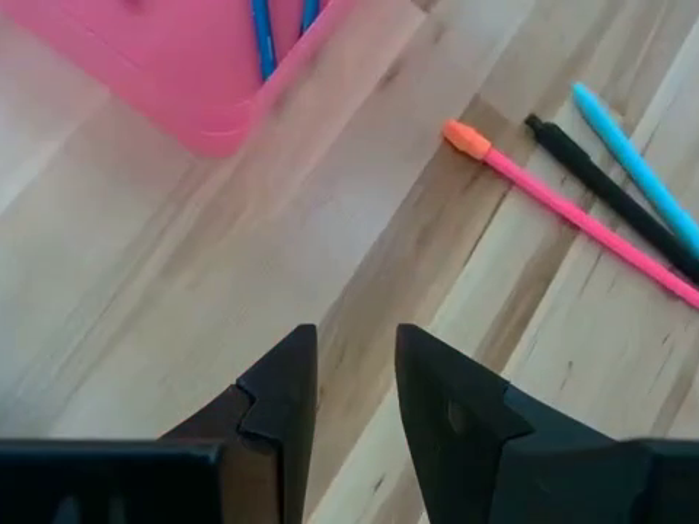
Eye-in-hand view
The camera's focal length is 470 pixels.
- As the wrist camera sees it, which direction, left or right, brings the gripper toward contact with the red-orange eraser?
- right
- If the red-orange eraser were removed, would the number of items to the right of the gripper, from the camera's view, go down?
- yes
